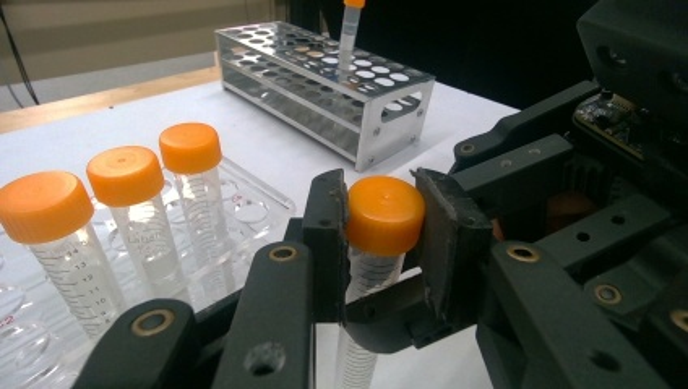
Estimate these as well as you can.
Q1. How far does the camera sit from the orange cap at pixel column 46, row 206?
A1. It's 9 centimeters away.

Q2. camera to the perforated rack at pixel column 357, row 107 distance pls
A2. The depth is 32 centimeters.

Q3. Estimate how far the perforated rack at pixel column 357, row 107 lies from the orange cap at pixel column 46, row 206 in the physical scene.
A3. Just about 26 centimeters.

